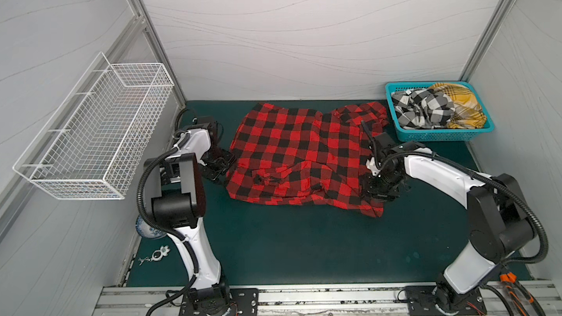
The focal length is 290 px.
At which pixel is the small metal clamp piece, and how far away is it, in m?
(157, 255), 0.818 m
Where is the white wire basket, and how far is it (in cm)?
(94, 142), 70.1 cm
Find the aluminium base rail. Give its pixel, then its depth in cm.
(116, 306), 76.0 cm
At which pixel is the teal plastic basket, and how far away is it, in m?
(410, 134), 1.056 m
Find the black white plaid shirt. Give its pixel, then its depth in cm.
(414, 108), 112.6 cm
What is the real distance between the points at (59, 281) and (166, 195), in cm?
38.1
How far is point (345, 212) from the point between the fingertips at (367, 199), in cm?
8.2
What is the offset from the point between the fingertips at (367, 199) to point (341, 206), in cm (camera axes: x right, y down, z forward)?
-8.1, 3.0, 3.6
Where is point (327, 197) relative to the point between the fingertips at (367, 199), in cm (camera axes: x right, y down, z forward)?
-12.6, -0.3, 2.4
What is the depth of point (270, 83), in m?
1.200
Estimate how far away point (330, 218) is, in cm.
91.6
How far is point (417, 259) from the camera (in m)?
0.834
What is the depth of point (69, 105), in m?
0.673
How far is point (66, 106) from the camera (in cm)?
67.1
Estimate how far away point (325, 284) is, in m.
0.786
